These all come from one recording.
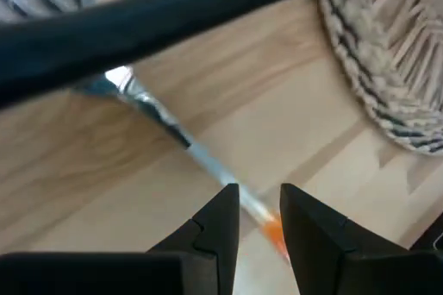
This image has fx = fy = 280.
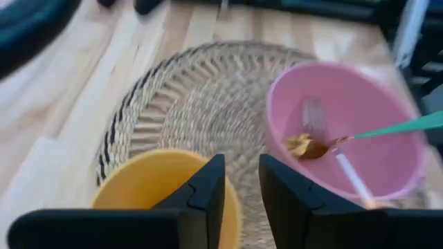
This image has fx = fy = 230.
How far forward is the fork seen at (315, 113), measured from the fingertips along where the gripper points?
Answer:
0.172 meters
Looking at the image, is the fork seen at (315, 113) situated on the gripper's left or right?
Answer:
Right
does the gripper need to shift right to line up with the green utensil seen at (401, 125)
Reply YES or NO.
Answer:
YES
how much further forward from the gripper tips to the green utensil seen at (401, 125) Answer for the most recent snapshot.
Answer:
0.112 meters
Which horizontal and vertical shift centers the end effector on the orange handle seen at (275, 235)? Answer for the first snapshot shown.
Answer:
Right 0.011 meters / down 0.041 meters
